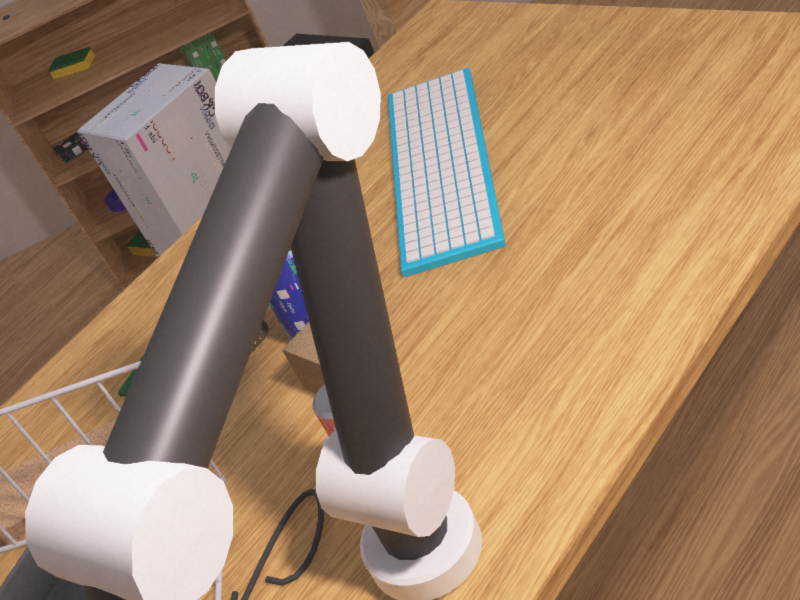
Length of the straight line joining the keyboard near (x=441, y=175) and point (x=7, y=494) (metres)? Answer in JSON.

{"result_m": 0.66}

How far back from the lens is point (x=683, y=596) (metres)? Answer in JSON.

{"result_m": 1.81}

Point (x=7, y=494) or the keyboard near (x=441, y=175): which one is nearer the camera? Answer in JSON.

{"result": "point (x=7, y=494)"}

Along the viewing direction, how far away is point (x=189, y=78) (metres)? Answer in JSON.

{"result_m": 2.42}

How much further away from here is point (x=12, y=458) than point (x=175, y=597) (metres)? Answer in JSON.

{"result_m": 0.70}

